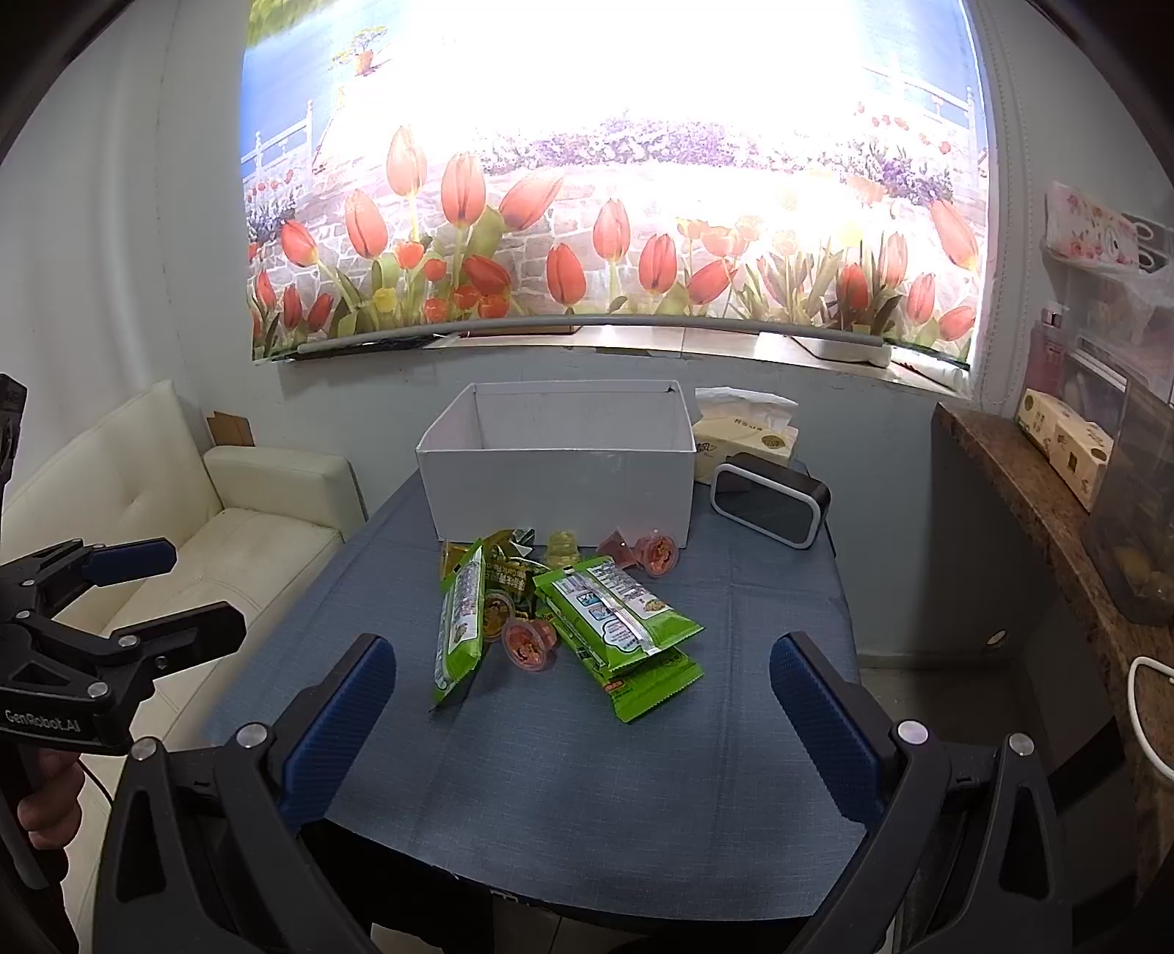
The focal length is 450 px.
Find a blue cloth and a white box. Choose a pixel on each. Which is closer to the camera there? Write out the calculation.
Blue cloth: at (698, 809), depth ≈ 25.3 cm
White box: at (588, 459), depth ≈ 43.5 cm
Depths: 25.3 < 43.5
Closer to the camera: blue cloth
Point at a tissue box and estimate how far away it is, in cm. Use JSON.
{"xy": [719, 439], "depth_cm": 53.9}
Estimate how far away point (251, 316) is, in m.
0.745
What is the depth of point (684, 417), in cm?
49.9
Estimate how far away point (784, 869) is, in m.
0.204
